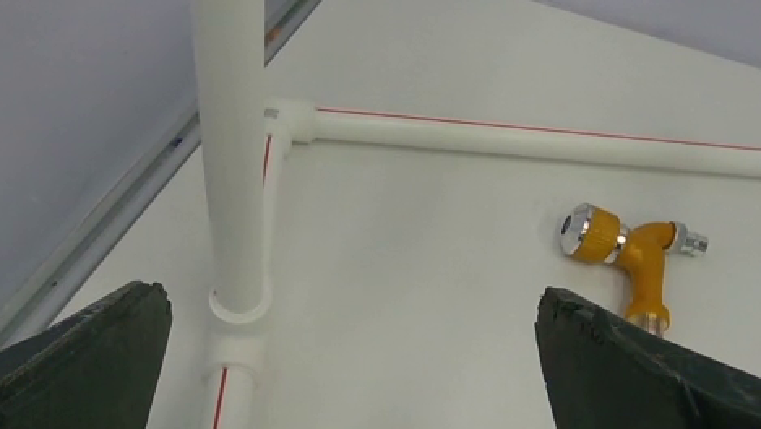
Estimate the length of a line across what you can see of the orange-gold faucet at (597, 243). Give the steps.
True span ≈ 7.3 cm
Edge pixels: (562, 226), (662, 276)
Span in the image = sqrt((662 - 562)^2 + (276 - 226)^2) = 112 px
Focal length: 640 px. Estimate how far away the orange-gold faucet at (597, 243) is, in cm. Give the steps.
Distance = focal length * true span / span in the image = 640 * 7.3 / 112 = 41.7 cm
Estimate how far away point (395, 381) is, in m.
0.375
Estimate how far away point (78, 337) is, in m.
0.107
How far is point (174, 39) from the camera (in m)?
0.519
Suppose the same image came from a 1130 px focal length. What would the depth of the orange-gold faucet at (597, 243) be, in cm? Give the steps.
Distance = focal length * true span / span in the image = 1130 * 7.3 / 112 = 73.7 cm
